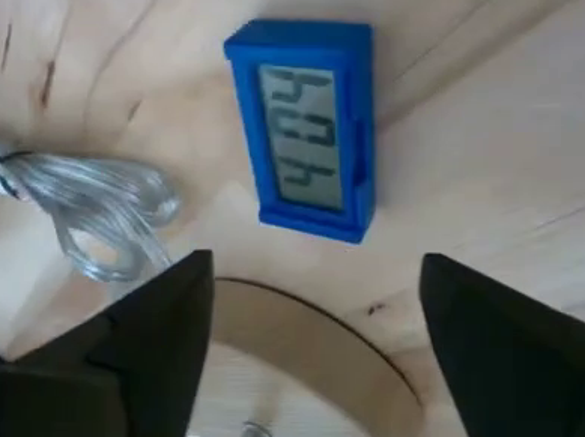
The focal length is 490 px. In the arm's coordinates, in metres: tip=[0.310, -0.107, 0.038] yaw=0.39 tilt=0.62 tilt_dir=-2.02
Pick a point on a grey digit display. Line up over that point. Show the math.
Grey digit display: pixel (306, 128)
Spot straight below the gripper: (376, 172)
Gap right in the image ≈ -0.019 m
Gap up in the image ≈ 0.012 m
Image right, in the arm's axes = (cos(yaw), sin(yaw)) = (cos(0.39), sin(0.39)) = (0.925, 0.380)
Image up, in the arm's axes = (-sin(yaw), cos(yaw)) = (-0.380, 0.925)
Move = gap right · image right + gap up · image up = -0.019 · (0.925, 0.380) + 0.012 · (-0.380, 0.925) = (-0.022, 0.004) m
New position = tip + move = (0.310, -0.107) + (-0.022, 0.004) = (0.288, -0.103) m
Length of the move = √((-0.022)² + 0.004²) = 0.022 m
Lined up before the move (within 0.02 m)? 0.022 ≥ 0.02, so no
